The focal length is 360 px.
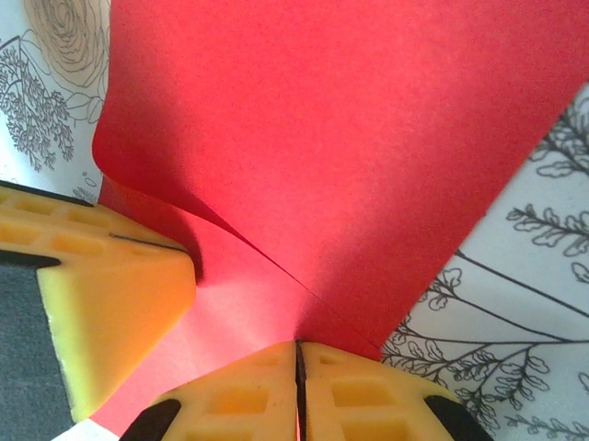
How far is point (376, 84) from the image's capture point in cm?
6.0

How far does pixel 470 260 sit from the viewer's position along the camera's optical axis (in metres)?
0.062

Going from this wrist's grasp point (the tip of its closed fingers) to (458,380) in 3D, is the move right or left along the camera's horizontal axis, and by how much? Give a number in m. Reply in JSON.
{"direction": "right", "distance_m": 0.031}

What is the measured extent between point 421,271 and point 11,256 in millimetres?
75

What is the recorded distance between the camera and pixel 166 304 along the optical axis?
90 millimetres

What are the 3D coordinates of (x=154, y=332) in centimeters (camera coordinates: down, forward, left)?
(2.7, 8.8, 3.5)

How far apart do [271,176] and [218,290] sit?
39mm

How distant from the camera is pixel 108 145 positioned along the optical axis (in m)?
0.105

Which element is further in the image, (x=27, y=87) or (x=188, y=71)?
(x=27, y=87)

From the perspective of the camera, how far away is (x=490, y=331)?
0.209 feet

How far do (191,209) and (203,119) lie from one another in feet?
0.081

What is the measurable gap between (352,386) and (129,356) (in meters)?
0.051

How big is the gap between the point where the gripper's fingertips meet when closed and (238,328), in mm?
20

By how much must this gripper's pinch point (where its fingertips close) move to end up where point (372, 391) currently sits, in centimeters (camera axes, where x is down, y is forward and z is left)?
(-0.2, -2.3, -1.4)

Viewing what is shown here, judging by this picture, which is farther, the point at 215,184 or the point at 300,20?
the point at 215,184

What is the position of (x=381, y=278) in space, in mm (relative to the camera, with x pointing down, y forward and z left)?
(12, 72, -17)

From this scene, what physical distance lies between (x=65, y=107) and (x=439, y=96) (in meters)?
0.112

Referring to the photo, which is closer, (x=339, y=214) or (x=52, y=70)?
(x=339, y=214)

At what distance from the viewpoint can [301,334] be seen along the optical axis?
0.089m

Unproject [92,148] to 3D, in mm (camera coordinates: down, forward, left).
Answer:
(-22, 110, 63)

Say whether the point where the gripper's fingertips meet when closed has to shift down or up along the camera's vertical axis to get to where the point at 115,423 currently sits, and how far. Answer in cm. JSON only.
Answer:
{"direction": "down", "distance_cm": 6.1}

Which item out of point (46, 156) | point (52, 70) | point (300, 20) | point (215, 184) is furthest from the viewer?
point (46, 156)

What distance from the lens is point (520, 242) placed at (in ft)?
0.185

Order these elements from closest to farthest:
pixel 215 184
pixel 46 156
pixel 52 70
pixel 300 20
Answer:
pixel 300 20 → pixel 215 184 → pixel 52 70 → pixel 46 156

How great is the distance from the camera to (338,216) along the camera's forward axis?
73mm

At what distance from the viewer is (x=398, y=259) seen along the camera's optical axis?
0.069 meters

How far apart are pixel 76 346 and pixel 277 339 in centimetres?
4.5
